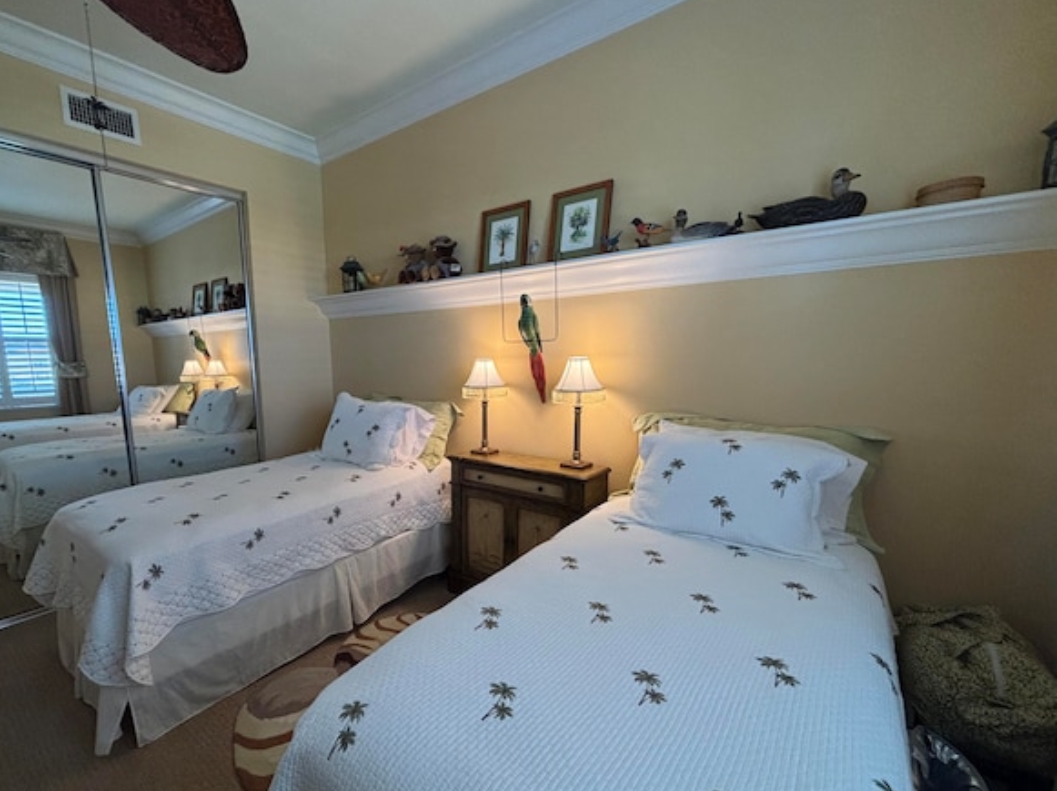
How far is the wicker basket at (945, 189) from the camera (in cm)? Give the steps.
Opposite edges: (915, 196), (985, 185)
Actual span ≈ 21.4 cm
Span in the image = sqrt((985 - 915)^2 + (196 - 185)^2) = 71 px
Focal length ≈ 460 px
Depth = focal length * actual span / span in the image = 460 * 21.4 / 71 = 138.6 cm
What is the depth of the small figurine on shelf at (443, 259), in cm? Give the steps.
Opposite edges: (442, 235), (448, 278)
Actual span ≈ 24.7 cm
Span in the image = sqrt((448 - 442)^2 + (278 - 235)^2) = 43 px
Depth = focal length * actual span / span in the image = 460 * 24.7 / 43 = 264.2 cm
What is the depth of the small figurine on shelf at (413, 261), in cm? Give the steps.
Opposite edges: (412, 243), (412, 283)
Actual span ≈ 23.6 cm
Span in the image = 283 - 243 = 40 px
Depth = focal length * actual span / span in the image = 460 * 23.6 / 40 = 271.4 cm
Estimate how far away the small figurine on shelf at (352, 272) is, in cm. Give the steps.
Opposite edges: (354, 256), (354, 292)
Actual span ≈ 23.8 cm
Span in the image = 292 - 256 = 36 px
Depth = focal length * actual span / span in the image = 460 * 23.8 / 36 = 304.1 cm
